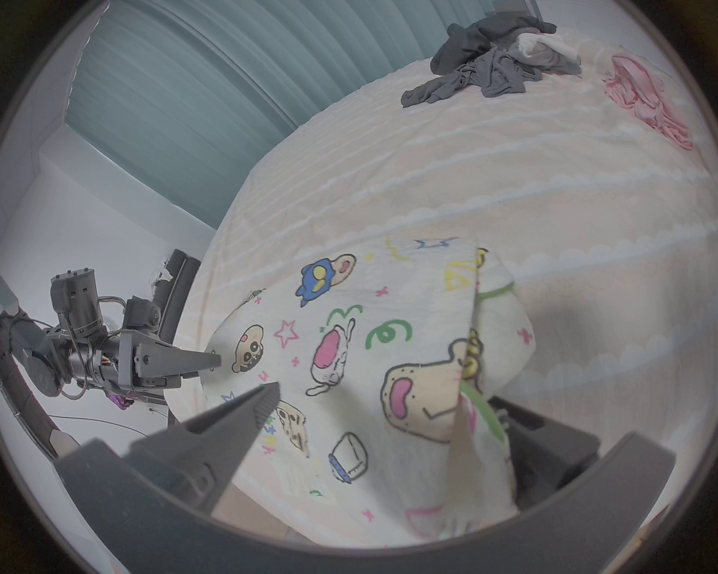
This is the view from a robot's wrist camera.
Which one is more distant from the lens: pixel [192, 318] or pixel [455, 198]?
My answer is pixel [192, 318].
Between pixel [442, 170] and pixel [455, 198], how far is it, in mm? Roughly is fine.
Looks like 51 mm.
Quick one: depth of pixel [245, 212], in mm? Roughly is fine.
602 mm, roughly.
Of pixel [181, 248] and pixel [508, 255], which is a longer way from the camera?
Pixel [181, 248], it's more distant.
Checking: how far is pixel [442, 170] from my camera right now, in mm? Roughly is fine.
Roughly 191 mm.
